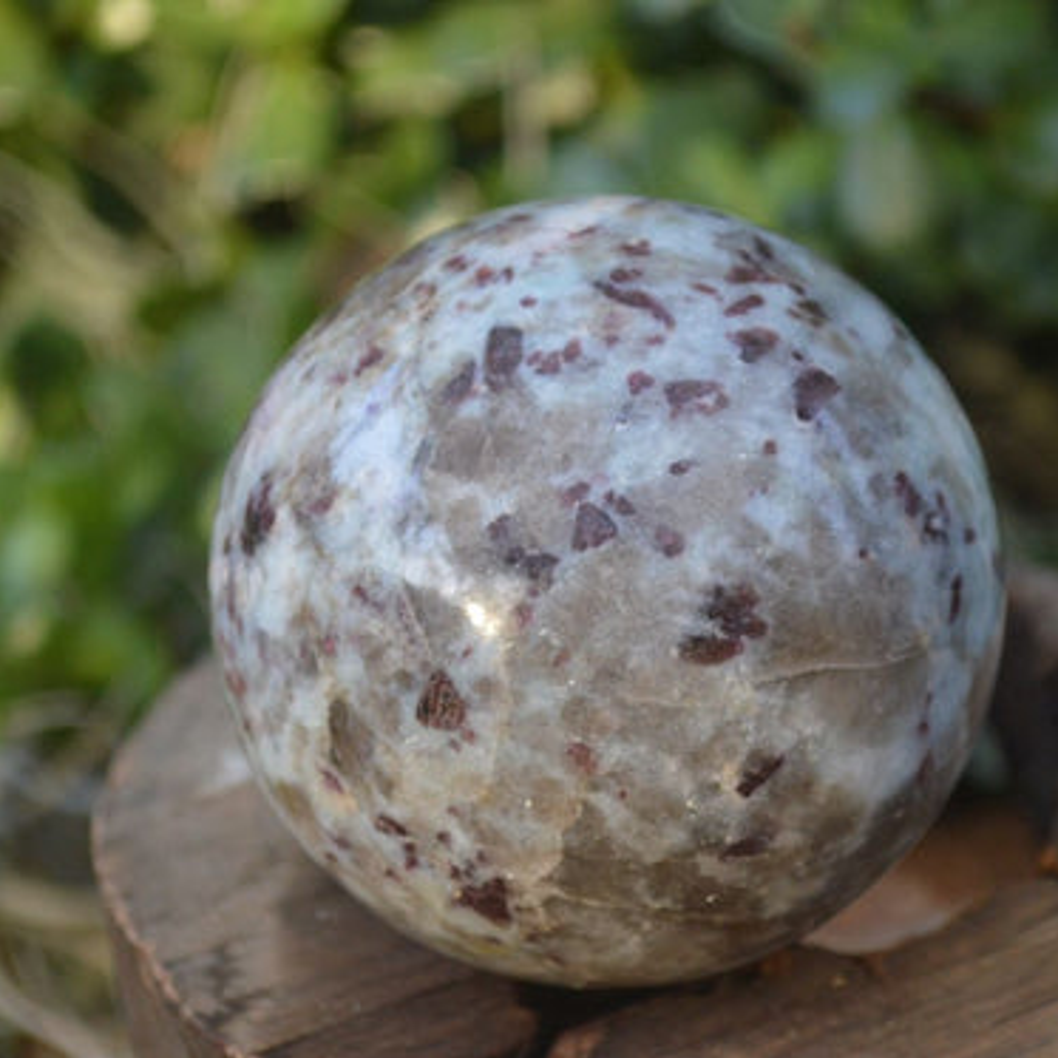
the polished stone sphere located at (x=608, y=588) aperture needed = 3.9 inches
